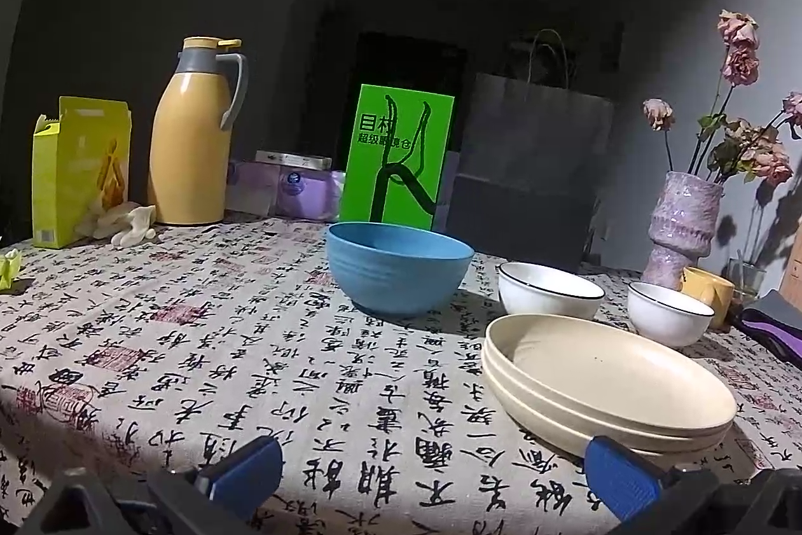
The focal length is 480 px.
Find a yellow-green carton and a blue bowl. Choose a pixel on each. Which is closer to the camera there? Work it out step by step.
Yellow-green carton: at (81, 150), depth: about 48.5 cm
Blue bowl: at (396, 271), depth: about 41.5 cm
Compare the depths: 41.5 < 48.5
Closer to the camera: blue bowl
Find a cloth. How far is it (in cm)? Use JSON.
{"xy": [191, 343], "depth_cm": 33.3}
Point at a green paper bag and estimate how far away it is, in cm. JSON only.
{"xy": [399, 133], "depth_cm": 81.2}
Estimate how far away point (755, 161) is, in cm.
69.8
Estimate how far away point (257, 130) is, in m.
2.731
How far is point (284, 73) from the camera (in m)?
2.799
